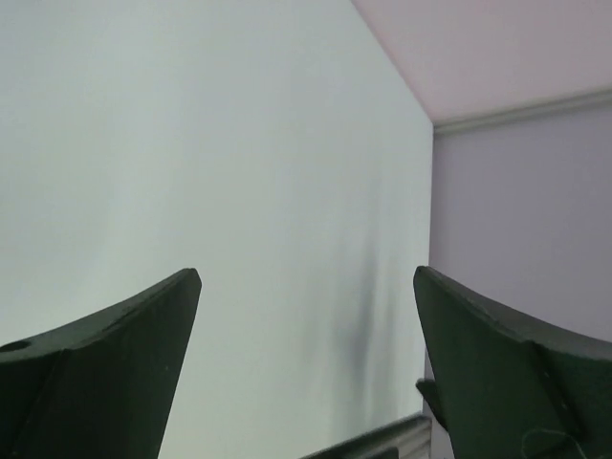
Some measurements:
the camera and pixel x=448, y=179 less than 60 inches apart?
Yep.
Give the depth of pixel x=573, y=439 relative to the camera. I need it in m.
Roughly 0.065 metres.
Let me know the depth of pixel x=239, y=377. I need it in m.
Roughly 0.385 metres.
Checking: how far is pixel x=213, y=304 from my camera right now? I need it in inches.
Roughly 14.3 inches.
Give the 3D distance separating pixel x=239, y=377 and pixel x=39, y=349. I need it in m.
Roughly 0.340 metres.
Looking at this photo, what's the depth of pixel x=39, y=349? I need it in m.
Roughly 0.071 metres.
